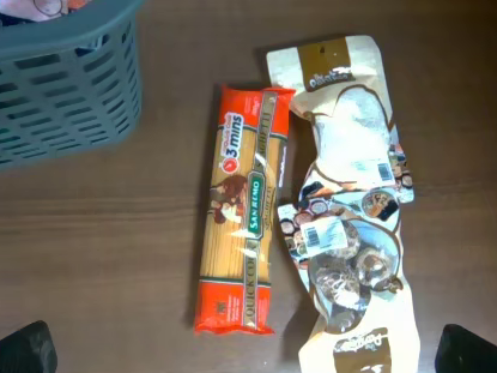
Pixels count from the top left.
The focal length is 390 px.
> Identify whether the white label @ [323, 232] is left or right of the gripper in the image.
Right
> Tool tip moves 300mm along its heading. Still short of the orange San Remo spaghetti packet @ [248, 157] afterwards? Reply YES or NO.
YES
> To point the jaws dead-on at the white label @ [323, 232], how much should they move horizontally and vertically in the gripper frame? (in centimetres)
Right 9.0cm, down 15.6cm
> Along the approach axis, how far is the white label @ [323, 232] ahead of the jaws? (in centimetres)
Approx. 33.7cm
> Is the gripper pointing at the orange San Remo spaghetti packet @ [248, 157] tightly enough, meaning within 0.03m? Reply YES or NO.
NO
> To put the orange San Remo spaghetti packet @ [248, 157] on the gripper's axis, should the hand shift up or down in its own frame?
Down
